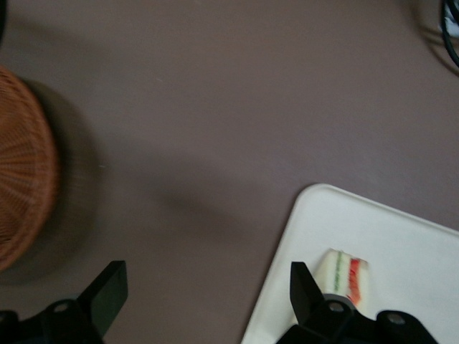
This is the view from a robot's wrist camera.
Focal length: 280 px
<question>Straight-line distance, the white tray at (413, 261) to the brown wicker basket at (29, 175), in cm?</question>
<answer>51.0cm</answer>
